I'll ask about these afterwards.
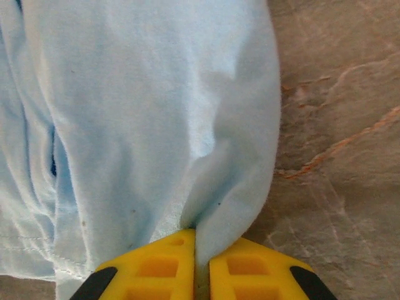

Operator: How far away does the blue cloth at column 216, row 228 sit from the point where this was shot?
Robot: 0.077 m.
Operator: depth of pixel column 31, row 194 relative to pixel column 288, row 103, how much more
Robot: 0.034 m.
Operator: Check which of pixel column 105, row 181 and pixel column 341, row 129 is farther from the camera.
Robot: Pixel column 105, row 181.
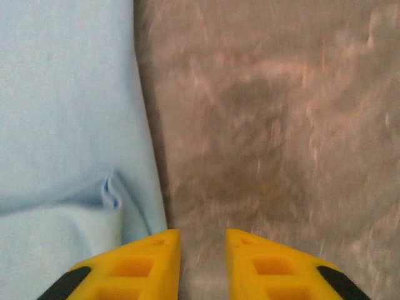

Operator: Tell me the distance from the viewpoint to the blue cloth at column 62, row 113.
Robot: 0.111 m.
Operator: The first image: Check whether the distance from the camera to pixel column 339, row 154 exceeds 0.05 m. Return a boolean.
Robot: True
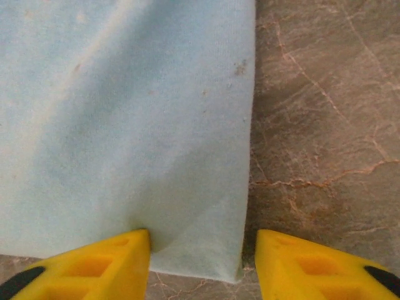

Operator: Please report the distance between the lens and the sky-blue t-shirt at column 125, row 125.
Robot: 0.097 m.
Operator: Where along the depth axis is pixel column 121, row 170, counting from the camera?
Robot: 0.099 m.
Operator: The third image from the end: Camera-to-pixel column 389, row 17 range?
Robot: 0.070 m.
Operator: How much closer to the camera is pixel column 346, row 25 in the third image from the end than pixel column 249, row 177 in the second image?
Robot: 0.027 m.
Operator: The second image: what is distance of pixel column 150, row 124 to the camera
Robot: 0.105 m.
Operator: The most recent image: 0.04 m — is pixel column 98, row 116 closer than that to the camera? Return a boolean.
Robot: False
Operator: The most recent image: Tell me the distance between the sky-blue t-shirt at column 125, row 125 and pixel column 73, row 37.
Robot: 0.044 m.
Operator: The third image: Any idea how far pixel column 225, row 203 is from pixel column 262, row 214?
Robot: 0.015 m.
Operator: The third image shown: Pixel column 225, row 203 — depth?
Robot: 0.091 m.
